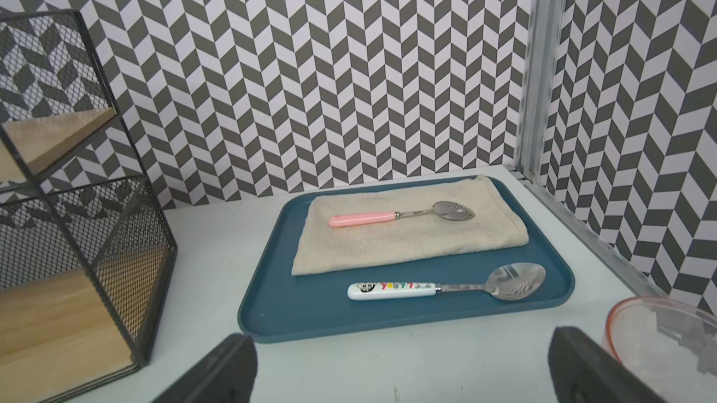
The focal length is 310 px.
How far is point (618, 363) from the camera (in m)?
0.07
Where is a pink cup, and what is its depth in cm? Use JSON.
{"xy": [706, 353], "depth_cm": 17.0}
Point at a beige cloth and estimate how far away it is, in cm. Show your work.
Location: (407, 233)
Edges: (300, 237), (511, 210)
Apparent size = √((511 - 300)² + (237 - 210)²) = 213 px
Real size ≈ 25.3 cm
Distance from the camera = focal length · real size / apparent size = 310 · 25.3 / 213 = 36.8 cm
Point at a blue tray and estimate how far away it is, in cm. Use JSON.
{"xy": [301, 306], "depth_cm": 28.9}
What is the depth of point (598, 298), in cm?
27.7
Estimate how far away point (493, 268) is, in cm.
31.2
